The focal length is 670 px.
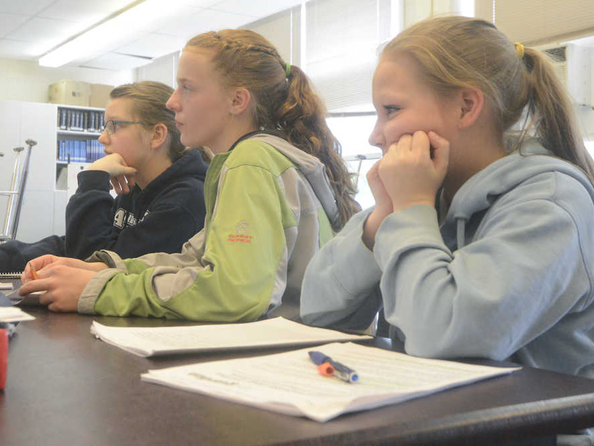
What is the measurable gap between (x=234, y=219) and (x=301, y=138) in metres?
0.43

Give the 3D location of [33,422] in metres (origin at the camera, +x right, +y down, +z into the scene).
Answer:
(-0.18, 0.13, 0.45)

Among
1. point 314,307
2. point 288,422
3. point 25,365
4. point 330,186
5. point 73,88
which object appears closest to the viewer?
point 288,422

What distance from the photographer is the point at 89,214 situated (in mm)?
1794

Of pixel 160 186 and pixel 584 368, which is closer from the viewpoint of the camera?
pixel 584 368

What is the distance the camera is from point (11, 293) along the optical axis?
120 centimetres

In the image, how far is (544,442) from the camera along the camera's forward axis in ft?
1.75

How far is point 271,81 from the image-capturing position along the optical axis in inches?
61.4

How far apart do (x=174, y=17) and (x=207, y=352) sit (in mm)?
5822

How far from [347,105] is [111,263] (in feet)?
14.2

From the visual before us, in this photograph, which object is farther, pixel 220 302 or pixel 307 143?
pixel 307 143

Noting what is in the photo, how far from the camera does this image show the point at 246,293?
3.59ft

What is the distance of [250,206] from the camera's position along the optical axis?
3.78ft

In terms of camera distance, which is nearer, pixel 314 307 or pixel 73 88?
pixel 314 307

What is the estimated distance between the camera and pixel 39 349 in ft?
2.40

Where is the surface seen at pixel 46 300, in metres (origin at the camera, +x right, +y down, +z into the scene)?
(-0.42, 0.13, 1.12)

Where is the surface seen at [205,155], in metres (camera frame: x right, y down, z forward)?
(-0.28, -0.20, 2.03)

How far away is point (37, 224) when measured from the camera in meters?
6.95

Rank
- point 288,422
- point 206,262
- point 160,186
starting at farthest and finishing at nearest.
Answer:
point 160,186 → point 206,262 → point 288,422

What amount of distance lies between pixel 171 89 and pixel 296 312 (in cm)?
104

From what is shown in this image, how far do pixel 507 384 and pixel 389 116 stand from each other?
0.52 m

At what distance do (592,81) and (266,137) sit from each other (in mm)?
3106

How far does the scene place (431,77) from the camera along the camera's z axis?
38.0 inches
